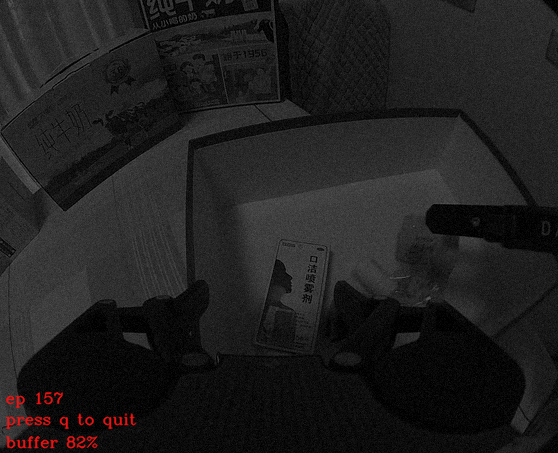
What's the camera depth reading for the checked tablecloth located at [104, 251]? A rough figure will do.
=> Approximately 31 centimeters.
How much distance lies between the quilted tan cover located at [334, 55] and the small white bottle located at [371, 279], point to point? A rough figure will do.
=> It comes to 55 centimeters.
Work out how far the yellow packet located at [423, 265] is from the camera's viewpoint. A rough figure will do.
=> It's roughly 25 centimeters from the lens.
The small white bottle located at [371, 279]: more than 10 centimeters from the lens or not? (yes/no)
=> Yes.
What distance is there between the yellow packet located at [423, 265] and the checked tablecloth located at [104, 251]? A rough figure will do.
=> Around 41 centimeters.
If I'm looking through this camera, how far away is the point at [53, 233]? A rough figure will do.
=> Looks like 33 centimeters.
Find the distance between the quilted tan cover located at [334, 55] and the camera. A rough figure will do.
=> Close to 54 centimeters.
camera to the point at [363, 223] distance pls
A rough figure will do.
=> It's roughly 31 centimeters from the lens.
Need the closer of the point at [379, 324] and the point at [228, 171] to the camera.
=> The point at [379, 324] is in front.
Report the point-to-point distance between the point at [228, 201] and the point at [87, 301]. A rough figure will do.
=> Roughly 24 centimeters in a straight line.
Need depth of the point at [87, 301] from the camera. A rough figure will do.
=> Depth: 27 centimeters.
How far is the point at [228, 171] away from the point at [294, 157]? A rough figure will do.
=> My estimate is 8 centimeters.
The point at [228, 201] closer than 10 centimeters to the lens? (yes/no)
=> No.
